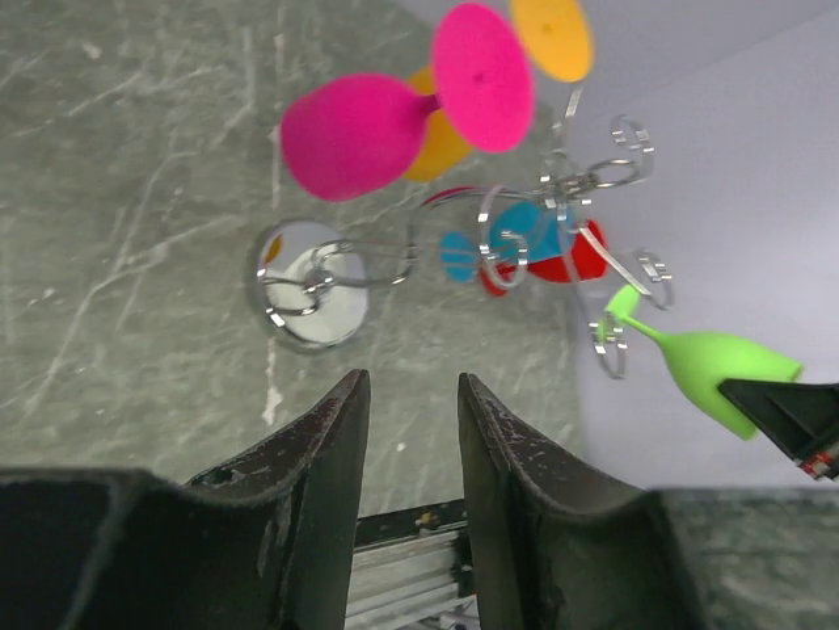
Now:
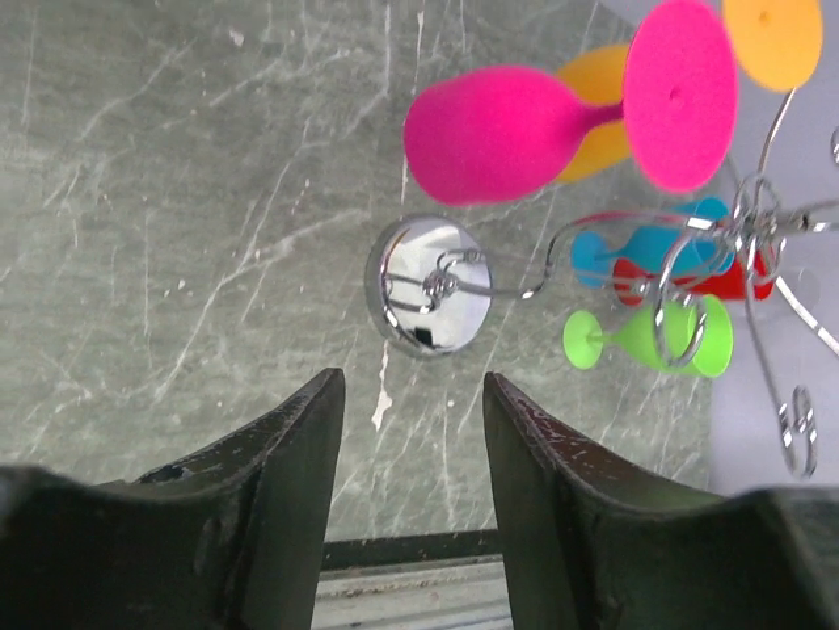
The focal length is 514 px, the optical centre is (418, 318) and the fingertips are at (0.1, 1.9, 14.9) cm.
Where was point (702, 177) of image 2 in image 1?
[510, 143]
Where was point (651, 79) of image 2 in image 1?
[456, 66]
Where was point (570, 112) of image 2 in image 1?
[412, 103]
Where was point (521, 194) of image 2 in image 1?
[384, 184]
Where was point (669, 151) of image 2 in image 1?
[482, 125]
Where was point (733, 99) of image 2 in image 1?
[526, 84]
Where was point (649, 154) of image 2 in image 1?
[462, 125]
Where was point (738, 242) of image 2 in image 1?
[551, 201]
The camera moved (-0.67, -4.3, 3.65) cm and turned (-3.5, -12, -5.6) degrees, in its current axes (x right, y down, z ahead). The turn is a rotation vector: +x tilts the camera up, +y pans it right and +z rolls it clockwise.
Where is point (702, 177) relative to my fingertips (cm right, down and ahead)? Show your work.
Match in image 1: (510, 143)
Lens distortion: small
With the camera's turn undone = (510, 143) rotated by (3.5, 12, 5.6) degrees = (651, 110)
Shift in y = 110 - 177 = -67 px
Pixels from centre = 110 - 318 = -208 px
Depth = (focal length × move down - pixels from centre × move ahead) / shift = (514 × (-4.3) - (-208) × 3.65) / (-67) = (-2210.2 - (-759.2)) / (-67) = -1451 / (-67) = 21.7 cm
Right of the camera ≈ 12.2 cm
Down from the camera ≈ -6.0 cm
From the fingertips = (right, down, depth) - fingertips = (12.2, -6.0, 21.7) - (0.1, 1.9, 14.9) = (12.1, -7.9, 6.8) cm
Between the fingers? no
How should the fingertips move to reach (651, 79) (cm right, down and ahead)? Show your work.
Match in image 1: (456, 66)
Lens distortion: small
With the camera's turn undone = (456, 66) rotated by (3.5, 12, 5.6) degrees = (599, 24)
Shift in y = 24 - 79 = -55 px
Pixels from centre = 24 - 318 = -294 px
Depth = (focal length × move down - pixels from centre × move ahead) / shift = (514 × (-4.3) - (-294) × 3.65) / (-55) = (-2210.2 - (-1073.1)) / (-55) = -1137.1 / (-55) = 20.7 cm
Right of the camera ≈ 9.5 cm
Down from the camera ≈ -9.8 cm
From the fingertips = (right, down, depth) - fingertips = (9.5, -9.8, 20.7) - (0.1, 1.9, 14.9) = (9.4, -11.7, 5.8) cm
Between the fingers? no
